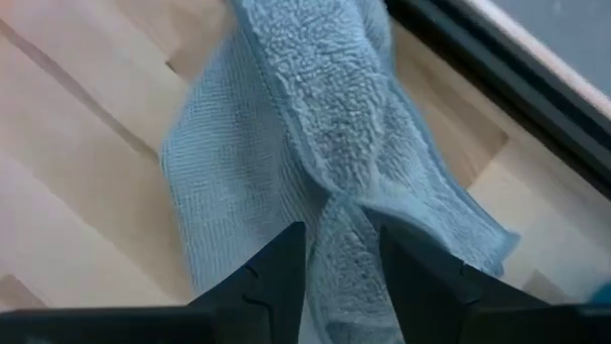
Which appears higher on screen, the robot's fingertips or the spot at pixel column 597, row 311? The robot's fingertips are higher in the photo.
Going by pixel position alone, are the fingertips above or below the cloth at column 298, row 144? In the photo, the fingertips are below the cloth at column 298, row 144.
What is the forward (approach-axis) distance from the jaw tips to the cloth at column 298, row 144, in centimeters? Looks like 1.6 centimeters.
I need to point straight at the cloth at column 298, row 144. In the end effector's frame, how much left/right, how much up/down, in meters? Move 0.019 meters to the left and 0.028 meters up.
